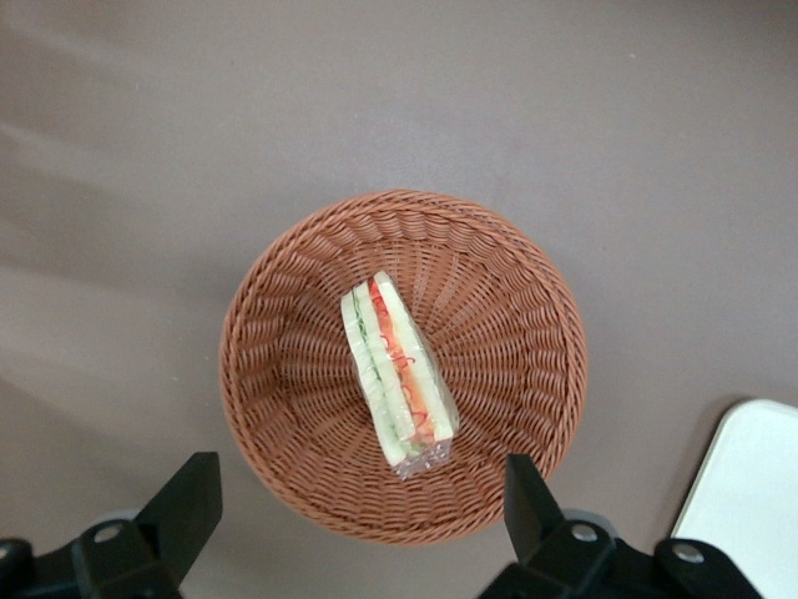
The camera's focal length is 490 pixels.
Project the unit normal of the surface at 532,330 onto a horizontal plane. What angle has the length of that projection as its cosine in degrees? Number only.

29

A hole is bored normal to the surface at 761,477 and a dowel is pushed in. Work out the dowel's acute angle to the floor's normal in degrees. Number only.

1

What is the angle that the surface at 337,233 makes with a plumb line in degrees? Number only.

28

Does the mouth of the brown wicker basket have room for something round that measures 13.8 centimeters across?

Yes

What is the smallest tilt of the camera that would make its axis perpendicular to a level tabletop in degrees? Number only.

8

